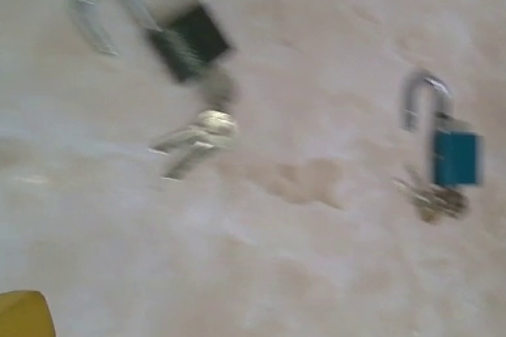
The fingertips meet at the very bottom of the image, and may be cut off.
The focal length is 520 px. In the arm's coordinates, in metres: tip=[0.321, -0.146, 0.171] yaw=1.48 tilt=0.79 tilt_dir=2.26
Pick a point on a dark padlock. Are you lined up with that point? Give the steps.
Dark padlock: pixel (191, 42)
Where the gripper would land if it went straight down: (96, 233)
Offset right in the image ~ 0.035 m
Offset up in the image ~ 0.086 m
Image right, in the arm's axes = (cos(yaw), sin(yaw)) = (cos(1.48), sin(1.48)) = (0.091, 0.996)
Image up, in the arm's axes = (-sin(yaw), cos(yaw)) = (-0.996, 0.091)
Move = offset right * image right + offset up * image up = 0.035 * (0.091, 0.996) + 0.086 * (-0.996, 0.091) = (-0.082, 0.043) m
New position = tip + move = (0.321, -0.146) + (-0.082, 0.043) = (0.239, -0.103) m
Distance to move = sqrt((-0.082)**2 + 0.043**2) = 0.093 m
Lined up (within 0.02 m)? 0.093 >= 0.02, so no
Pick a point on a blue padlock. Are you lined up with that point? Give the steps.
Blue padlock: pixel (456, 154)
Where the gripper would land if it went straight down: (96, 233)
Offset right in the image ~ 0.215 m
Offset up in the image ~ 0.038 m
Image right, in the arm's axes = (cos(yaw), sin(yaw)) = (cos(1.48), sin(1.48)) = (0.091, 0.996)
Image up, in the arm's axes = (-sin(yaw), cos(yaw)) = (-0.996, 0.091)
Move = offset right * image right + offset up * image up = 0.215 * (0.091, 0.996) + 0.038 * (-0.996, 0.091) = (-0.018, 0.218) m
New position = tip + move = (0.321, -0.146) + (-0.018, 0.218) = (0.303, 0.072) m
Distance to move = sqrt((-0.018)**2 + 0.218**2) = 0.219 m
Lined up (within 0.02 m)? 0.219 >= 0.02, so no
